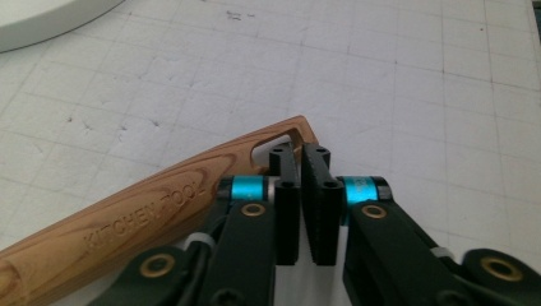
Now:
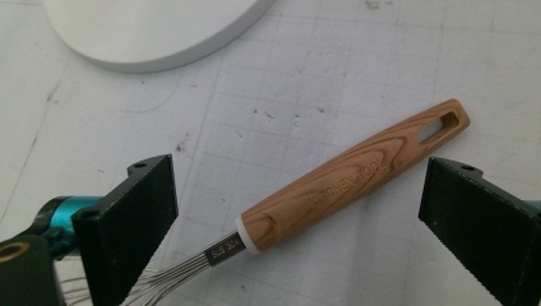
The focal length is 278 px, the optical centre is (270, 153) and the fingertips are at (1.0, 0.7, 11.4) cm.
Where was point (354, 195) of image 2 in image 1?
[159, 231]
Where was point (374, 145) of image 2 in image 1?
[194, 164]
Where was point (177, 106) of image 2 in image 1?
out of view
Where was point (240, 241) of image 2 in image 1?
out of view
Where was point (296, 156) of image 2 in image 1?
[111, 179]
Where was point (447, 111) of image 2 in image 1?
[289, 127]
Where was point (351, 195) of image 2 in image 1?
[154, 231]
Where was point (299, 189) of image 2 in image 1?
[75, 222]
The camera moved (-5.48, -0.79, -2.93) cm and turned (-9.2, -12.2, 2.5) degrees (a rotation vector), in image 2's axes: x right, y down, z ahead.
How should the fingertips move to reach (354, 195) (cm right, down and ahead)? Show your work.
Match in image 1: (159, 231)
Lens distortion: small
Corrected for the turn = (159, 231) rotated by (9.2, 12.2, -2.5) degrees = (228, 185)
Shift in x = 228 - 354 = -126 px
Pixels from centre = 228 - 270 = -42 px
Depth = (focal length × move right - pixels from centre × move ahead) / shift = (278 × (-5.48) - (-42) × (-2.93)) / (-126) = (-1523.44 - 123.06) / (-126) = -1646.5 / (-126) = 13.1 cm
Right of the camera = (x - centre x) × depth / focal length = (354 - 270) × 13.1 / 278 = 4.0 cm
Down from the camera = (y - centre y) × depth / focal length = (195 - 153) × 13.1 / 278 = 2.0 cm
From the fingertips = (right, down, depth) - fingertips = (4.0, 2.0, 13.1) - (1.0, 0.7, 11.4) = (3.0, 1.3, 1.7) cm
Would closing now pinch that exact spot? maybe
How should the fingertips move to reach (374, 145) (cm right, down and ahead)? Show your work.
Match in image 1: (194, 164)
Lens distortion: small
Corrected for the turn = (194, 164) rotated by (9.2, 12.2, -2.5) degrees = (254, 121)
Shift in x = 254 - 374 = -120 px
Pixels from centre = 254 - 270 = -16 px
Depth = (focal length × move right - pixels from centre × move ahead) / shift = (278 × (-5.48) - (-16) × (-2.93)) / (-120) = (-1523.44 - 46.88) / (-120) = -1570.32 / (-120) = 13.1 cm
Right of the camera = (x - centre x) × depth / focal length = (374 - 270) × 13.1 / 278 = 4.9 cm
Down from the camera = (y - centre y) × depth / focal length = (145 - 153) × 13.1 / 278 = -0.4 cm
From the fingertips = (right, down, depth) - fingertips = (4.9, -0.4, 13.1) - (1.0, 0.7, 11.4) = (3.9, -1.1, 1.7) cm
Would closing now pinch that exact spot? no
